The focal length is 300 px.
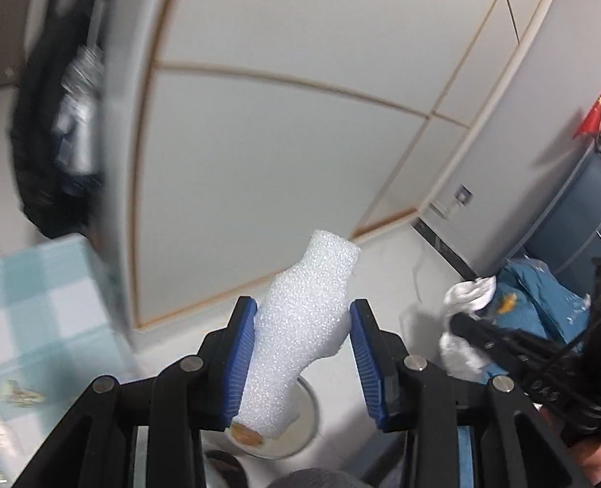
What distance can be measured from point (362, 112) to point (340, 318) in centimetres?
52.9

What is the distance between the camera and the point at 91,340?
0.274 meters

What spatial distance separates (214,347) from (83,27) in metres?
0.478

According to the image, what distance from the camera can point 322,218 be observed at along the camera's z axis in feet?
2.666

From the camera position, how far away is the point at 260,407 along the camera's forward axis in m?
0.111

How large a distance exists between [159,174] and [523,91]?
158.5cm

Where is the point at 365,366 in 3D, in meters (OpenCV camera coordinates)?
(0.021, 0.040, 0.090)

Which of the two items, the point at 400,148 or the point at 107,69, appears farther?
the point at 400,148

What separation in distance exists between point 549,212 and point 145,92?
1415mm

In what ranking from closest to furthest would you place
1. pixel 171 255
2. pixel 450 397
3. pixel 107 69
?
pixel 450 397 < pixel 107 69 < pixel 171 255

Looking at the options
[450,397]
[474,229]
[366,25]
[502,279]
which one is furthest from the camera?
[474,229]

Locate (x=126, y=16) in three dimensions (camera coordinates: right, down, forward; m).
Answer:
(-0.206, -0.264, 0.231)

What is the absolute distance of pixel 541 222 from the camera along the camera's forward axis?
0.998 metres

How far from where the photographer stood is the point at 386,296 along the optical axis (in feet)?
3.914

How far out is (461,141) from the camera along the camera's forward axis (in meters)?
1.297

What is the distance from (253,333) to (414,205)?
5.290 feet

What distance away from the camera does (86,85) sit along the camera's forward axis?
0.990 ft

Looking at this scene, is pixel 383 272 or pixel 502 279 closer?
pixel 502 279

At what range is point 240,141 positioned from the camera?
40.4 centimetres

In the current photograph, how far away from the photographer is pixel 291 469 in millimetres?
600

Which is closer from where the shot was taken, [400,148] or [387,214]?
[400,148]

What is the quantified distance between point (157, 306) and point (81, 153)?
0.359m

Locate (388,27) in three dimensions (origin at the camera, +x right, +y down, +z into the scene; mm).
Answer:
(146, -357, 389)
